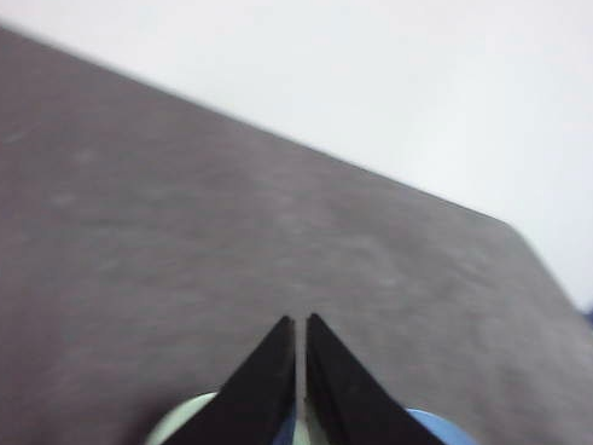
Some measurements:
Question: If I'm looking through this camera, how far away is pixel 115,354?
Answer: That's 17.0 in.

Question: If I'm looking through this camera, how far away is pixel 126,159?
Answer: That's 24.1 in.

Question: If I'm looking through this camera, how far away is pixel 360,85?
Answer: That's 32.4 in.

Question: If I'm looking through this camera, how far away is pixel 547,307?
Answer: That's 39.7 in.

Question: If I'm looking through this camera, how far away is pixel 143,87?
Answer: That's 29.0 in.

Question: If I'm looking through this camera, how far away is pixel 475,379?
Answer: That's 27.6 in.

